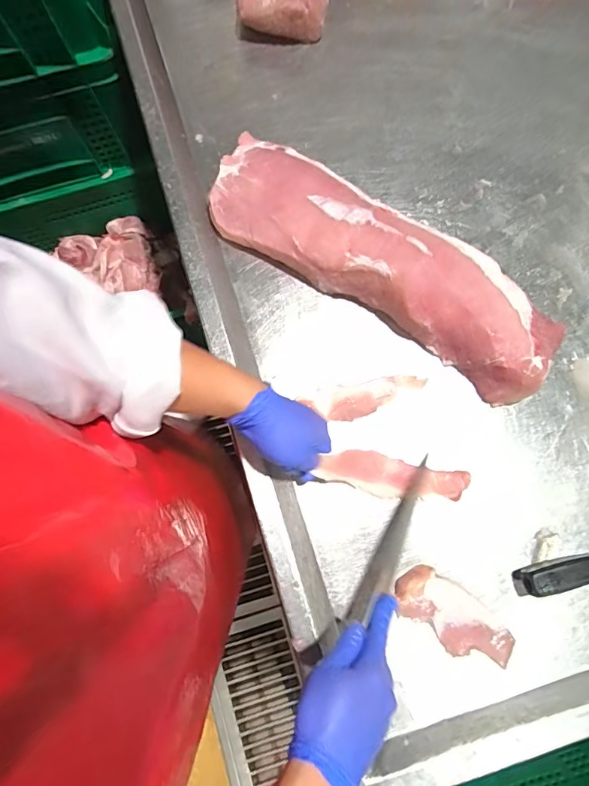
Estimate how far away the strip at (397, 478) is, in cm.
52.7
